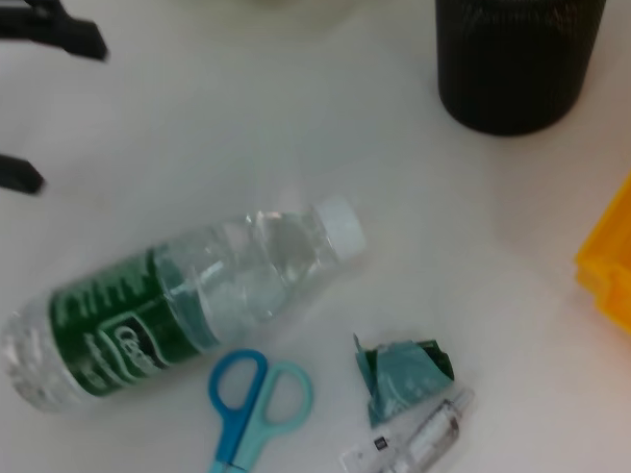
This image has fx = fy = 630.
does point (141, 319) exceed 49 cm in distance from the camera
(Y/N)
N.
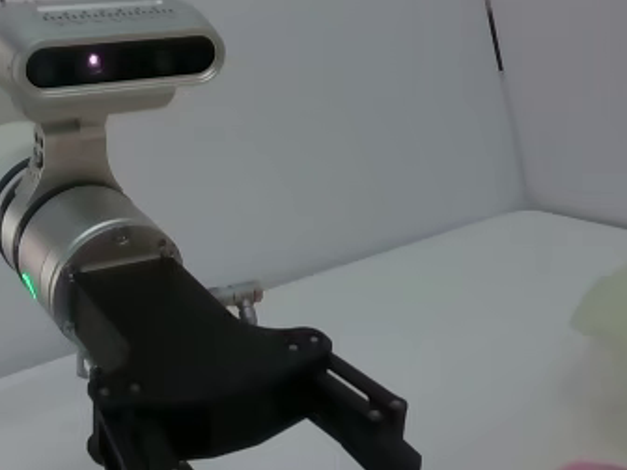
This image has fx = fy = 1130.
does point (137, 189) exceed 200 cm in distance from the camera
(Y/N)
N.
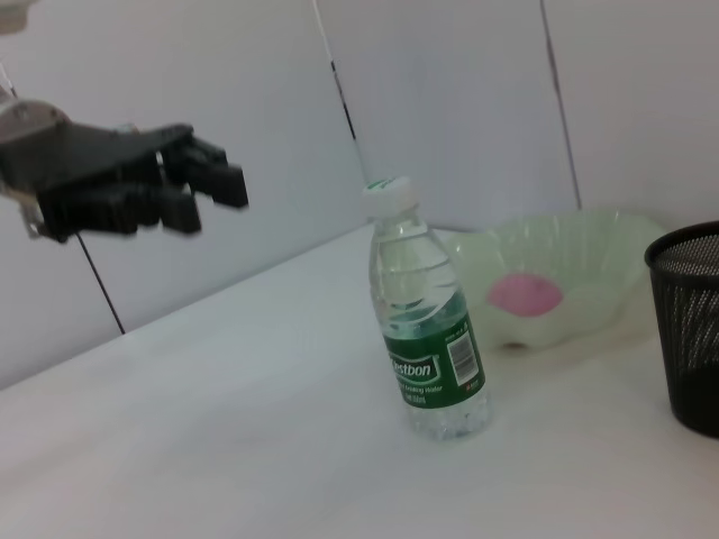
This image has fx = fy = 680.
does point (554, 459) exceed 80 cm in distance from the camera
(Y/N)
N.
